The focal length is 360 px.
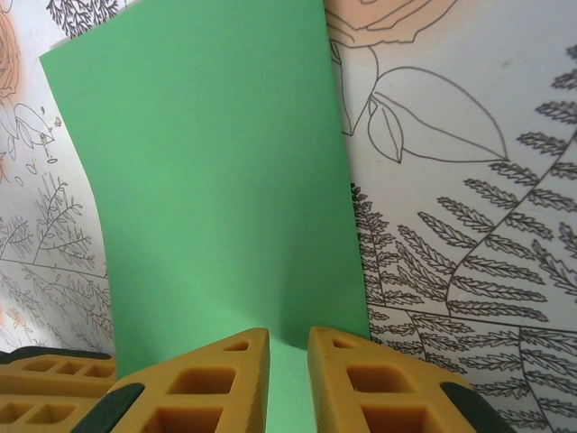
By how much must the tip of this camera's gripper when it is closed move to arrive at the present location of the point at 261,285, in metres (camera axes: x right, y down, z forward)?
(-0.008, -0.016, 0.001)

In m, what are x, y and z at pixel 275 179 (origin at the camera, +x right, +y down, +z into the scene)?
(-0.003, -0.008, 0.082)

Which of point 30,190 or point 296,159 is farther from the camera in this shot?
point 30,190

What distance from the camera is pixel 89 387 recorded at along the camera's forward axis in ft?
0.427

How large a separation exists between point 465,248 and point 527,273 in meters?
0.011

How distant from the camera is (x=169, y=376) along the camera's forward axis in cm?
6.7

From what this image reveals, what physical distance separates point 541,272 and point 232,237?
2.68 inches

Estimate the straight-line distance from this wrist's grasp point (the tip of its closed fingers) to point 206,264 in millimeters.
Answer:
33

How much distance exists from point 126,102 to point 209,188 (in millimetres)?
37

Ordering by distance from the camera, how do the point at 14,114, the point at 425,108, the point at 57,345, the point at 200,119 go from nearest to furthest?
the point at 425,108
the point at 200,119
the point at 14,114
the point at 57,345

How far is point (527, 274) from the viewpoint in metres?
0.062

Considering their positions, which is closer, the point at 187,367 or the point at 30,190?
the point at 187,367

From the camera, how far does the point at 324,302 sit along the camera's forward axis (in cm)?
8.5

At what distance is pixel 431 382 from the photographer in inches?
2.53

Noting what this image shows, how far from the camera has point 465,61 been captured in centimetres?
5.7

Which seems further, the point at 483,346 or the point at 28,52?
the point at 28,52

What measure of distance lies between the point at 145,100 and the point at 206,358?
0.227ft

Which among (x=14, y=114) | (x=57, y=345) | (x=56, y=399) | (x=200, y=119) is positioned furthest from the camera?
(x=57, y=345)

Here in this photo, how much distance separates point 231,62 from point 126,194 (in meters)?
0.060

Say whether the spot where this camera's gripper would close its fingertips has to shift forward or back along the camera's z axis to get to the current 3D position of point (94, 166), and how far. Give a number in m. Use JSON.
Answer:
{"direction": "forward", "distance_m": 0.026}

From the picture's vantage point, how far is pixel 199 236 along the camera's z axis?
0.333 feet

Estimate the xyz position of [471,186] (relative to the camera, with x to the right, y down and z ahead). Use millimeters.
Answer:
(32, -5, 63)

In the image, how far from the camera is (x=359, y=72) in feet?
0.218

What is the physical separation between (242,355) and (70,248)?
0.112 meters

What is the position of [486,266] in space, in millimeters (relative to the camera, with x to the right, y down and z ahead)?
(36, 9, 65)

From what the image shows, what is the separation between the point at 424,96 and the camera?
6.2 centimetres

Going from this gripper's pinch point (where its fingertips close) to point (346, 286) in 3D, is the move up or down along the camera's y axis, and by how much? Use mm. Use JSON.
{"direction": "up", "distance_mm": 18}
